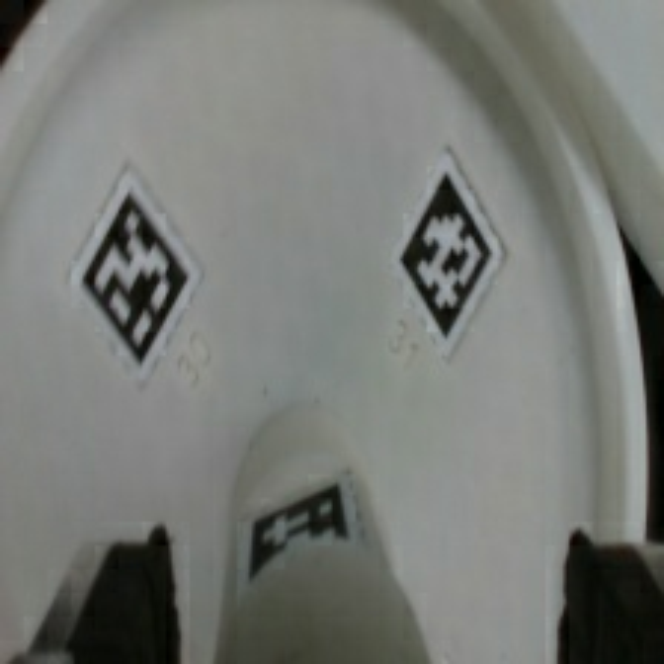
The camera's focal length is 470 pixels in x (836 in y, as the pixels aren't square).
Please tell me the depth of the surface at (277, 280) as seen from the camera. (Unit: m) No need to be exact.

0.13

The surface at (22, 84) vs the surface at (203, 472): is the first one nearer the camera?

yep

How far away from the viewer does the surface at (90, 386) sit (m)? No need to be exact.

0.13

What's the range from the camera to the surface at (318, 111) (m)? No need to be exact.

0.13

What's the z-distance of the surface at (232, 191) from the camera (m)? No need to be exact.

0.13

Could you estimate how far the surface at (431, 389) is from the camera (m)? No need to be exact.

0.14

